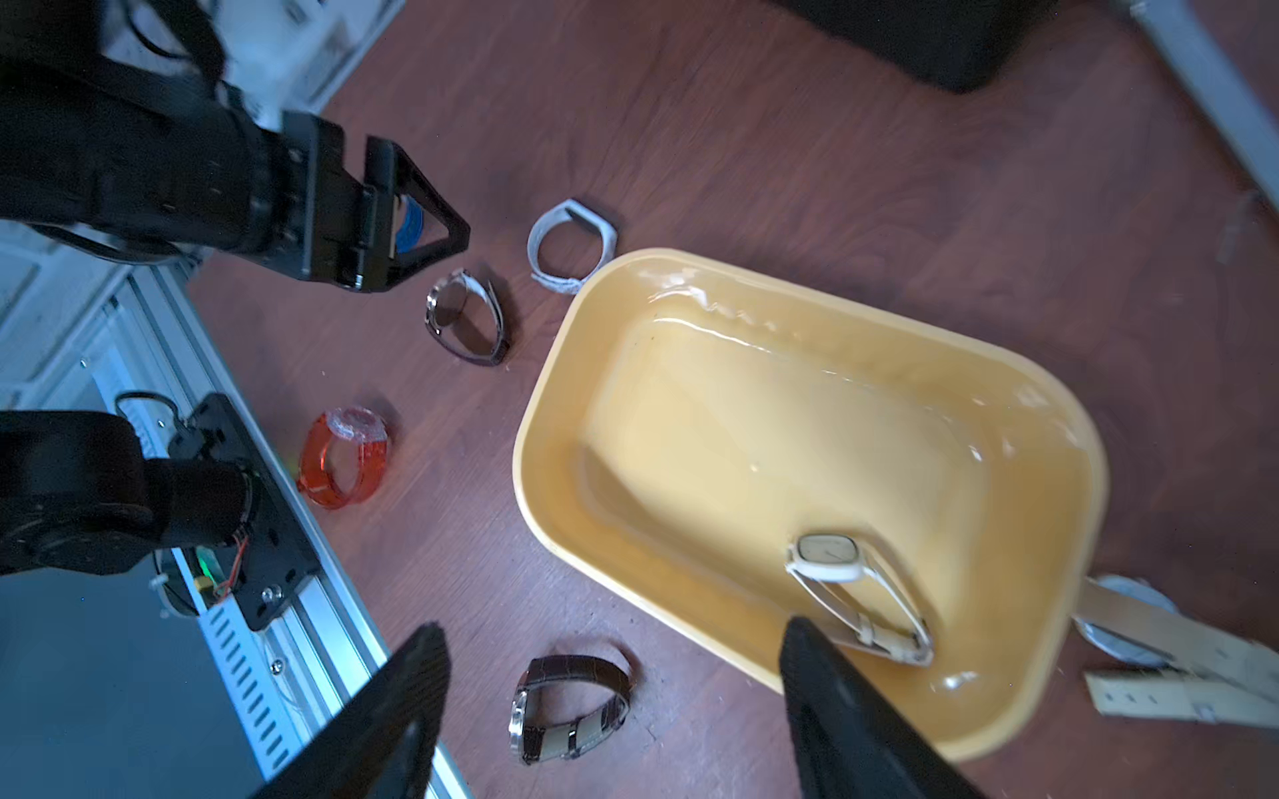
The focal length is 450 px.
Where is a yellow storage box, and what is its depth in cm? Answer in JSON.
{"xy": [1024, 387], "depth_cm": 19.5}
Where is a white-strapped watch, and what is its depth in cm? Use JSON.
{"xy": [827, 554], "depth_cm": 24.3}
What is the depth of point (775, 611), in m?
0.251
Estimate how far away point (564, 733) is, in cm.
27.2
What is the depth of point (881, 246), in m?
0.273
